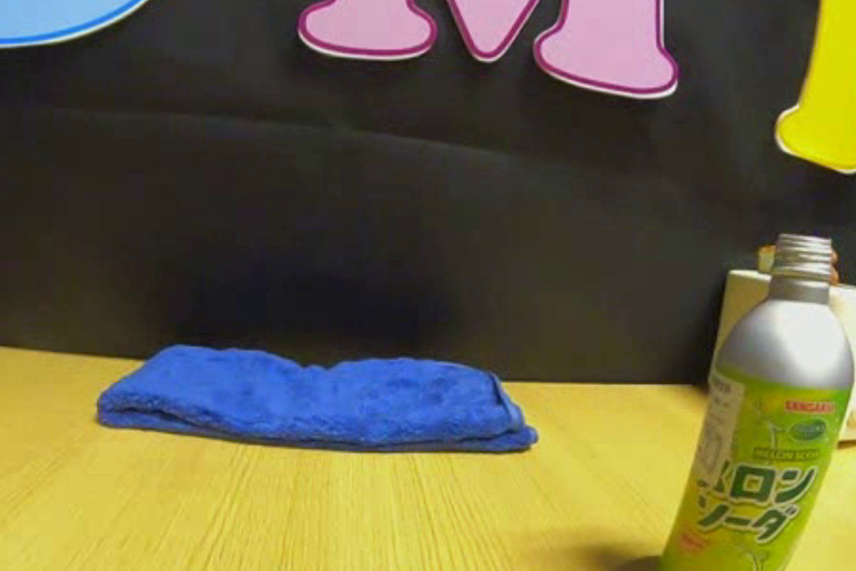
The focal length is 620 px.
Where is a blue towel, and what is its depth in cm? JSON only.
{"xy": [234, 394], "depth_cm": 50.2}
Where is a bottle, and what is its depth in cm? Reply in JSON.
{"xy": [784, 366], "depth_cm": 18.7}
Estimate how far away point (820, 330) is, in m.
0.187
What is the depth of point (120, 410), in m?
0.460
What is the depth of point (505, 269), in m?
0.610
